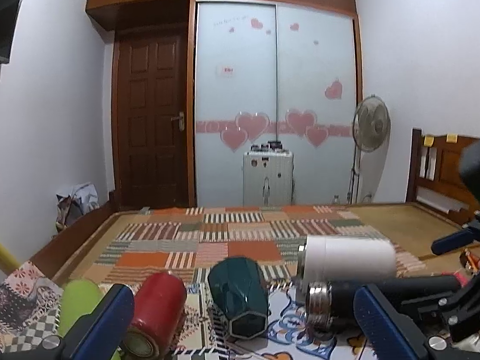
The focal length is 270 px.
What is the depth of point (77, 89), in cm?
180.2
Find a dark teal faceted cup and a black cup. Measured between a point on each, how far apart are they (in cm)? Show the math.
Dark teal faceted cup: at (240, 299), depth ≈ 27.1 cm
Black cup: at (343, 298), depth ≈ 25.9 cm
Gap in the image plane ≈ 11.0 cm
Depth gap = 27.1 - 25.9 = 1.2 cm
Straight-line distance = √(gap in the image plane² + depth gap²) = √(11.0² + 1.2²) = 11.1 cm
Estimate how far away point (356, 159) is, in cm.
208.5
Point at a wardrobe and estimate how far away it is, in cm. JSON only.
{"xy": [274, 105], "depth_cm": 210.1}
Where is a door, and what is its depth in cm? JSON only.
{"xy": [152, 118], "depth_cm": 255.4}
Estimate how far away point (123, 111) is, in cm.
249.6
